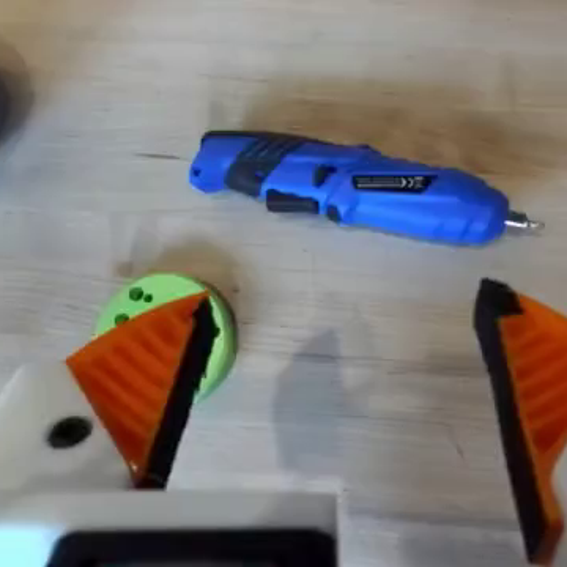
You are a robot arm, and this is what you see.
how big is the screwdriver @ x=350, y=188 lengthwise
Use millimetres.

It measures roughly 226mm.

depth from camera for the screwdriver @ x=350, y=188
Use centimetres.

It's roughly 36.3cm from the lens.

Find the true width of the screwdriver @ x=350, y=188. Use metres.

My estimate is 0.052m.

